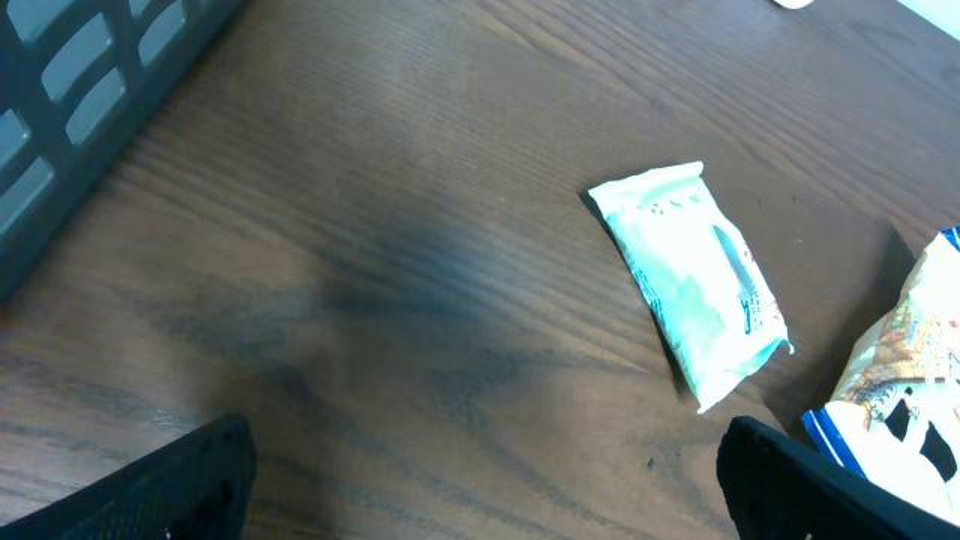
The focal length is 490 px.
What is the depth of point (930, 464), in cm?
23.9
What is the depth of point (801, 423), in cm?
27.4
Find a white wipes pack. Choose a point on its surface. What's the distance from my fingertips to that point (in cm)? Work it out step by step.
Where the fingertips would meet: at (478, 443), depth ~ 9.5 cm
White wipes pack: at (695, 270), depth ~ 24.4 cm
Forward = object depth - fingertip depth = 24.4 - 9.5 = 14.9 cm
Right of the fingertips ~ 10.7 cm
Down from the fingertips ~ -3.4 cm
Distance = sqrt(forward**2 + right**2 + down**2) = sqrt(14.9**2 + 10.7**2 + (-3.4)**2) = 18.7 cm
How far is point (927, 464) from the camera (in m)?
0.238
